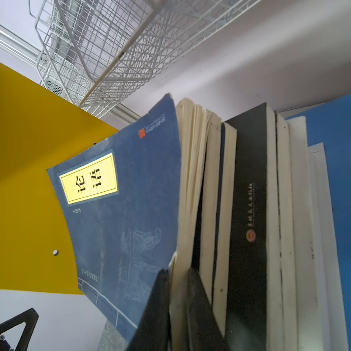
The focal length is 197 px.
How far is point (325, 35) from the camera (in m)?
0.254
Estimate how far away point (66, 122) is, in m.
0.246
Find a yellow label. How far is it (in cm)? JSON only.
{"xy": [89, 178], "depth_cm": 16.9}
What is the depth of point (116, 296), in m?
0.146
